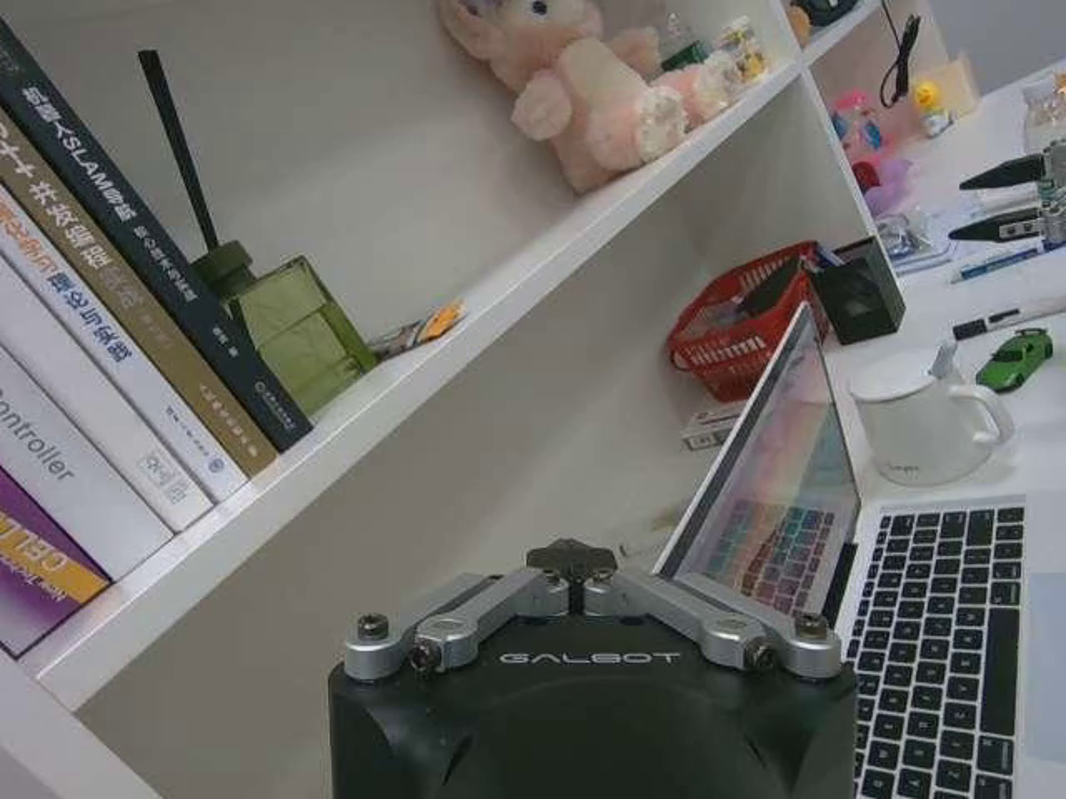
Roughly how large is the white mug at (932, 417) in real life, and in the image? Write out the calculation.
Actual size ~ 12.0 cm
Opposite edges: (905, 348), (957, 478)
Size in pixels = sqrt((957 - 905)**2 + (478 - 348)**2) = 140 px
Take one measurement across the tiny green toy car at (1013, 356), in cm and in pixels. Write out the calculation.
Actual size ~ 4.1 cm
Opposite edges: (1001, 344), (1030, 373)
Size in pixels = sqrt((1030 - 1001)**2 + (373 - 344)**2) = 41 px
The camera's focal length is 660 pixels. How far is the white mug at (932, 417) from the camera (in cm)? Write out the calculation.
Depth = focal length * actual size / size in pixels = 660 * 12.0 / 140 = 56.6 cm
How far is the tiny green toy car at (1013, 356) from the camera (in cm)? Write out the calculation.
Depth = focal length * actual size / size in pixels = 660 * 4.1 / 41 = 66.0 cm
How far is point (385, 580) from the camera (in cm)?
57.3
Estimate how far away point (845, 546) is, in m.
0.54
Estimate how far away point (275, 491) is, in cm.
28.8
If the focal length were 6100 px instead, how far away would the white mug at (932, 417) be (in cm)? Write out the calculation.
Depth = focal length * actual size / size in pixels = 6100 * 12.0 / 140 = 522.9 cm
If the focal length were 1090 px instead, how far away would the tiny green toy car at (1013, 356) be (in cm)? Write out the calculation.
Depth = focal length * actual size / size in pixels = 1090 * 4.1 / 41 = 109.0 cm
